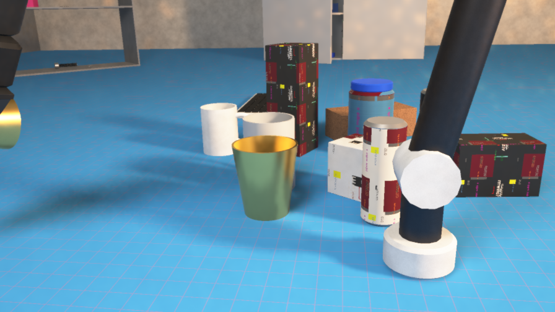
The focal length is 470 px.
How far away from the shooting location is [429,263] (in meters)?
0.47

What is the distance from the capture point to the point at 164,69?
233.5 cm

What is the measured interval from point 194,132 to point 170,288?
64.3cm

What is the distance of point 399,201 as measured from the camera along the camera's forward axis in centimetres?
58.7

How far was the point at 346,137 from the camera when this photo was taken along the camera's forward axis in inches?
28.05

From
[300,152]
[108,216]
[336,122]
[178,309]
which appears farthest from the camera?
[336,122]

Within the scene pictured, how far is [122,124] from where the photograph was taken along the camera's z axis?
1.18 meters

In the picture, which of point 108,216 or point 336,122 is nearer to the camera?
point 108,216

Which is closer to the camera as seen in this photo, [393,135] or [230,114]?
[393,135]

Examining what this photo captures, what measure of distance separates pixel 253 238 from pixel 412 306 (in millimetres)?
211

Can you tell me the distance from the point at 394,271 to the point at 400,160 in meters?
0.12

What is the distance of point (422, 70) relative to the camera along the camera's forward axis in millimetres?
2064

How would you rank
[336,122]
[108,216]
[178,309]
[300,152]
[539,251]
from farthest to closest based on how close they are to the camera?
1. [336,122]
2. [300,152]
3. [108,216]
4. [539,251]
5. [178,309]

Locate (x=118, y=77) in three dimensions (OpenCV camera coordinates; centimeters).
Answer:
(-70.8, -35.2, 207.5)

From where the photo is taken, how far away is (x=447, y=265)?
47.4 centimetres

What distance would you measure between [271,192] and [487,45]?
305 millimetres

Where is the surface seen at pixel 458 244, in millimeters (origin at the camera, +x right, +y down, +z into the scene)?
(213, 104, 546)

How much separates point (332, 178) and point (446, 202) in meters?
0.26

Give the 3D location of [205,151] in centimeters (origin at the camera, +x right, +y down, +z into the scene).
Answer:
(-14.0, -0.8, 91.3)

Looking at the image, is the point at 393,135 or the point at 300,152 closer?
the point at 393,135

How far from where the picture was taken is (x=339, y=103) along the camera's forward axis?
1.39 m

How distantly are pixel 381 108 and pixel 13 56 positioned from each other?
0.58m

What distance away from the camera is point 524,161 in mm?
660
